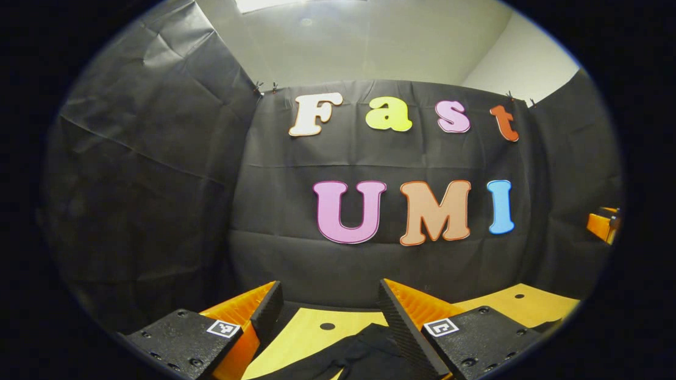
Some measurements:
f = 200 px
Which has the larger depth value, the surface at x=473, y=150 or the surface at x=469, y=293?
A) the surface at x=473, y=150 B) the surface at x=469, y=293
A) the surface at x=473, y=150
Which has the larger depth value, the surface at x=176, y=223 or the surface at x=267, y=207?
A) the surface at x=176, y=223 B) the surface at x=267, y=207
B) the surface at x=267, y=207
Any idea how far the surface at x=473, y=150 is from the surface at x=469, y=293?
A) 13.8 cm B) 42.5 cm C) 24.2 cm D) 74.5 cm
D) 74.5 cm
depth of the surface at x=363, y=167
A) 120.2 cm B) 82.3 cm C) 256.3 cm D) 175.5 cm
B) 82.3 cm
Quick one: depth of the surface at x=239, y=228?
A) 156.2 cm B) 293.9 cm C) 83.0 cm
C) 83.0 cm
Tell me how far it is between the surface at x=239, y=228 and the surface at x=473, y=140.
A) 123.6 cm B) 481.3 cm C) 62.6 cm D) 243.9 cm
A) 123.6 cm
Estimate the camera's range to the surface at x=473, y=140.
A) 74.1 cm B) 39.3 cm
A) 74.1 cm
